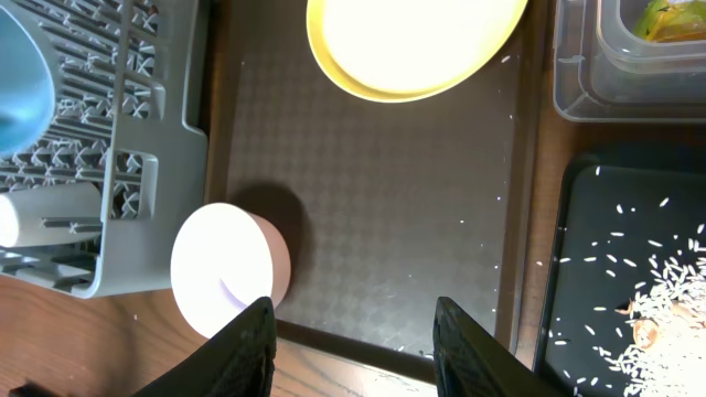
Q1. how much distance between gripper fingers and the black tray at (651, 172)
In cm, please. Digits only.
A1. 24.0

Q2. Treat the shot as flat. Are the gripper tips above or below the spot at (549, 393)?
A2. above

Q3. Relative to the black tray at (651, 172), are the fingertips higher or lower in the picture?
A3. lower

